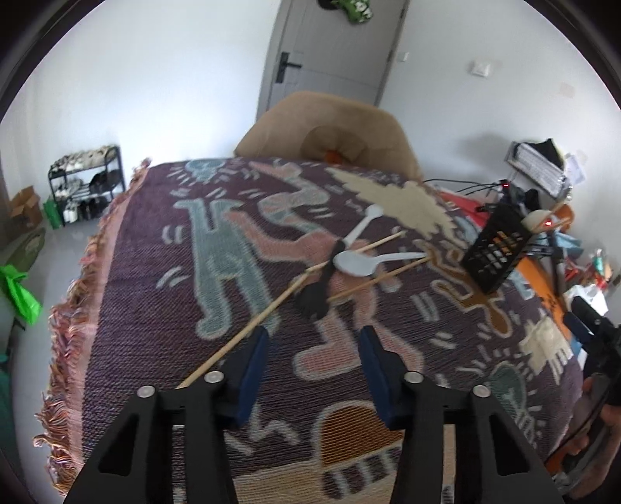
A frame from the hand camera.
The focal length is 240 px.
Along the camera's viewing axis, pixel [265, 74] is 1.122 meters out.
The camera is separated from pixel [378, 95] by 1.394 meters.
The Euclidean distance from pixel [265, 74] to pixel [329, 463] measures 1.726 meters.
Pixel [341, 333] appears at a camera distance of 0.200 meters.
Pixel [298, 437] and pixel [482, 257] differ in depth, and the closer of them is pixel [298, 437].
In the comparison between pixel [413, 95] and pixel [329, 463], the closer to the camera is pixel [329, 463].
